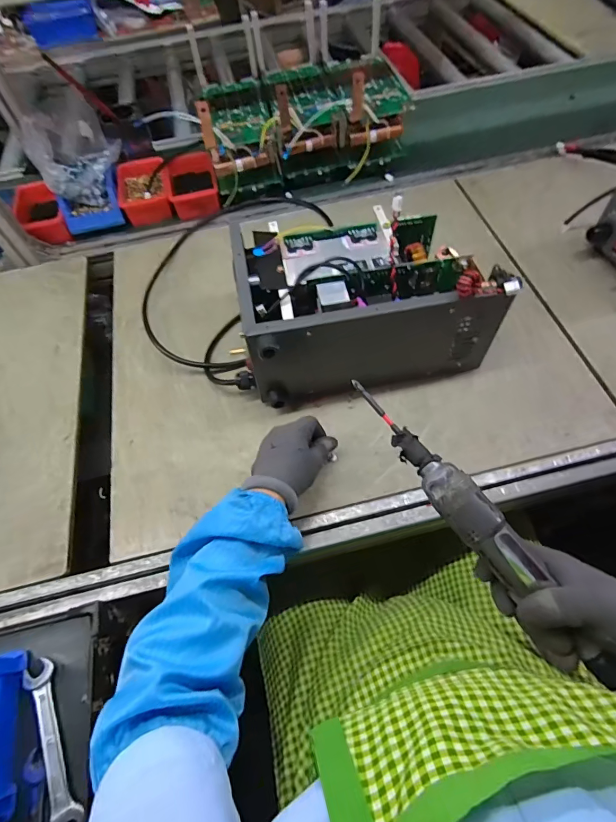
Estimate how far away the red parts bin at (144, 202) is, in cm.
83.9
